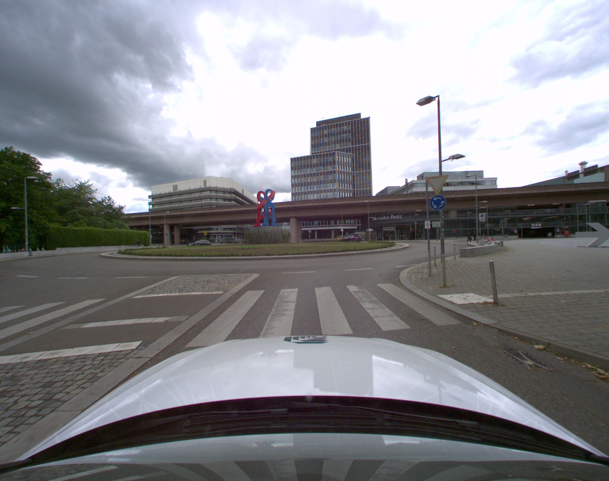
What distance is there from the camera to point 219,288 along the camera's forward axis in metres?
7.86

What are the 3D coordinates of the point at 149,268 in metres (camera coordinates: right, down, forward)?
(-8.66, 1.56, 14.62)

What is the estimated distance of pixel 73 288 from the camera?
905cm

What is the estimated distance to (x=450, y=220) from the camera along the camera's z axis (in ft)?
209

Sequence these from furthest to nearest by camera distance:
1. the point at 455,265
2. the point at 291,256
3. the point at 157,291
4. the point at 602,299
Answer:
the point at 291,256 → the point at 455,265 → the point at 157,291 → the point at 602,299

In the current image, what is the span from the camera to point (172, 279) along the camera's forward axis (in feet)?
33.5

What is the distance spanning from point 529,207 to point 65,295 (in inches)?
3519

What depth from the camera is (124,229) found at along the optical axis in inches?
2458

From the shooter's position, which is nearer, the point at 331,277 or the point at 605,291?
the point at 605,291

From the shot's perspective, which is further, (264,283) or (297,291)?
(264,283)

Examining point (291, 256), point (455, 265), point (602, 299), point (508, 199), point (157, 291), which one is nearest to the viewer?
point (602, 299)

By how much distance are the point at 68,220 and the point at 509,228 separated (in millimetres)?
95144

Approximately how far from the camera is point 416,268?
11.0 metres

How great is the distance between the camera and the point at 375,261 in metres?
16.0

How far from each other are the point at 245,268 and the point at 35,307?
26.5ft

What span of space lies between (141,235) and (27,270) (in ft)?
188

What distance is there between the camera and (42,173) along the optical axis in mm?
39214

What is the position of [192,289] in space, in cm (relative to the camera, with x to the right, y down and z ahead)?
(-334, 144, 785)

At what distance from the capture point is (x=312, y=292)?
23.7 feet

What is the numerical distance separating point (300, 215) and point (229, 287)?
71851mm

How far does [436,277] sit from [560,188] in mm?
74579

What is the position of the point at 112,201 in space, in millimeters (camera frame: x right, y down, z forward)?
(-46137, -9296, 62598)

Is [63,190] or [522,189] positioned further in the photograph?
[522,189]
